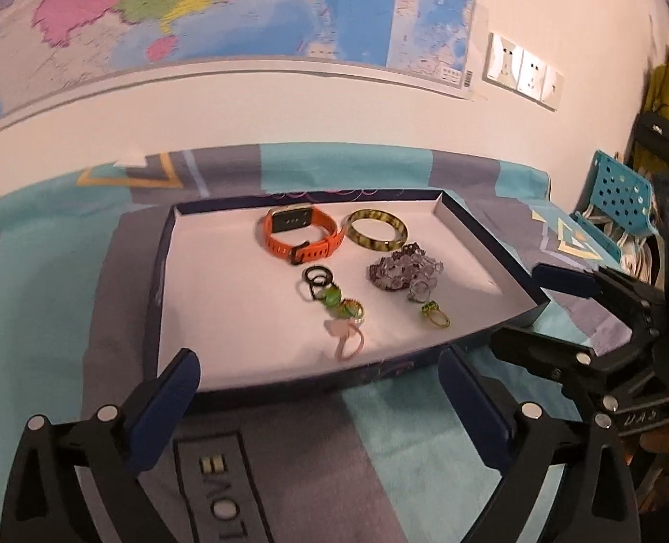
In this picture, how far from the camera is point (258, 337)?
18.6 cm

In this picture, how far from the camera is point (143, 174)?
28.6 cm

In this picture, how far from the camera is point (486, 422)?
7.2 cm

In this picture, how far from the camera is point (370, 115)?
35.8 cm

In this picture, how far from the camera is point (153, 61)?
22.1 cm

